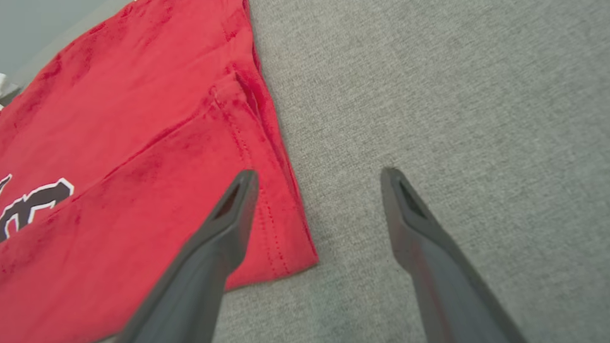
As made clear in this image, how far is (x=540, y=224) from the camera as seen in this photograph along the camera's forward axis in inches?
4.08

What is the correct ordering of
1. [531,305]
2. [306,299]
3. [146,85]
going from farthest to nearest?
[146,85], [306,299], [531,305]

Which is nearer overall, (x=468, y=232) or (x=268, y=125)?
(x=468, y=232)

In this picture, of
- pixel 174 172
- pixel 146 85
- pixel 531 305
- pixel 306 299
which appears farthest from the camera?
pixel 146 85

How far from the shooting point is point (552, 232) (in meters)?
0.102

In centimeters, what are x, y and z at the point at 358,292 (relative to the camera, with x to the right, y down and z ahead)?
(2.0, 4.6, 12.0)

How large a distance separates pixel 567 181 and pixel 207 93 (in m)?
0.166

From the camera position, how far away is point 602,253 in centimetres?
9.5

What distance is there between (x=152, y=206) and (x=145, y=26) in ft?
0.537

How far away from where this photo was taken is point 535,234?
0.104 m

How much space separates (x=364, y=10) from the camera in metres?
0.161

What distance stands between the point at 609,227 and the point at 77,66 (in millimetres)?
361

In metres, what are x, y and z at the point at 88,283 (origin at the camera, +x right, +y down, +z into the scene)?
(-0.114, 0.059, 0.163)

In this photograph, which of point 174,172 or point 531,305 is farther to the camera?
point 174,172

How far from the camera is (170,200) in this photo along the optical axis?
0.529 feet

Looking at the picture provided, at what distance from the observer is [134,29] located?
24.8 centimetres

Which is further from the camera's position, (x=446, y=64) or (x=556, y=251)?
(x=446, y=64)

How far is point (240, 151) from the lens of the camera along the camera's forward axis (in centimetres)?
15.4

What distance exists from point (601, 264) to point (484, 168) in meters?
0.045

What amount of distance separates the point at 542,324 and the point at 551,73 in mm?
91

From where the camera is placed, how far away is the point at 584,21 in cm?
11.8

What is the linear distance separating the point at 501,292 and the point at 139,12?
30.9 centimetres

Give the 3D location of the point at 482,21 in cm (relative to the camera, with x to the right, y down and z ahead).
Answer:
(8.0, -6.8, 13.4)
